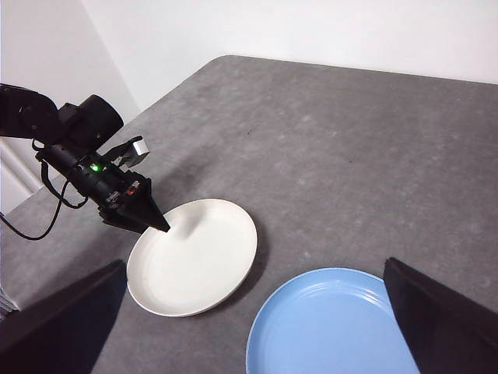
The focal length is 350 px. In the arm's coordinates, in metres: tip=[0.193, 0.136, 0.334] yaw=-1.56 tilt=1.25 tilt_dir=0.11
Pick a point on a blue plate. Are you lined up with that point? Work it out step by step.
Blue plate: pixel (335, 328)
Going straight down, the gripper lands: below the picture
Gap right in the picture: about 0.011 m
Gap up in the picture: about 0.130 m
Picture right, in the arm's axes = (cos(yaw), sin(yaw)) = (cos(-1.56), sin(-1.56)) = (0.011, -1.000)
Picture up, in the arm's axes = (-sin(yaw), cos(yaw)) = (1.000, 0.011)
Move = gap right * picture right + gap up * picture up = 0.011 * (0.011, -1.000) + 0.130 * (1.000, 0.011) = (0.130, -0.010) m
Goal = tip + move = (0.193, 0.136) + (0.130, -0.010) = (0.323, 0.126) m
Length of the move = sqrt(0.130^2 + (-0.010)^2) = 0.130 m
Lined up (within 0.02 m)? 0.130 >= 0.02, so no
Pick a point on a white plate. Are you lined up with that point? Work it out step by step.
White plate: pixel (194, 257)
Going straight down, the gripper lands: below the picture
Gap right in the picture: about -0.174 m
Gap up in the picture: about 0.255 m
Picture right, in the arm's axes = (cos(yaw), sin(yaw)) = (cos(-1.56), sin(-1.56)) = (0.011, -1.000)
Picture up, in the arm's axes = (-sin(yaw), cos(yaw)) = (1.000, 0.011)
Move = gap right * picture right + gap up * picture up = -0.174 * (0.011, -1.000) + 0.255 * (1.000, 0.011) = (0.253, 0.177) m
Goal = tip + move = (0.193, 0.136) + (0.253, 0.177) = (0.446, 0.313) m
Length of the move = sqrt(0.253^2 + 0.177^2) = 0.309 m
Lined up (within 0.02 m)? 0.309 >= 0.02, so no
